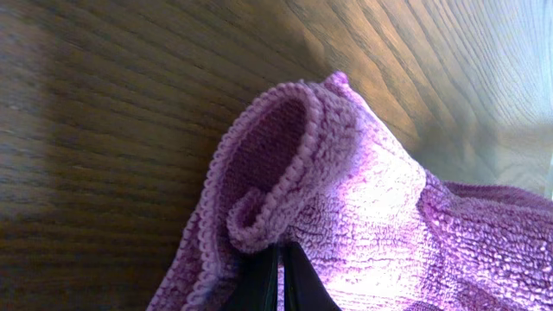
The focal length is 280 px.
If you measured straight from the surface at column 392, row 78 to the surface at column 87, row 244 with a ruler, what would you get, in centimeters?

roughly 14.9 centimeters

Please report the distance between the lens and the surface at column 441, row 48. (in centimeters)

roughly 18.3 centimeters

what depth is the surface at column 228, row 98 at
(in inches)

roughly 3.5 inches

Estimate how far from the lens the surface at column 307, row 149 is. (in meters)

roughly 0.074 meters

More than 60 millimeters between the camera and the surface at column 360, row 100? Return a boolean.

true

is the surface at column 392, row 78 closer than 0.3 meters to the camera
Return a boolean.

true

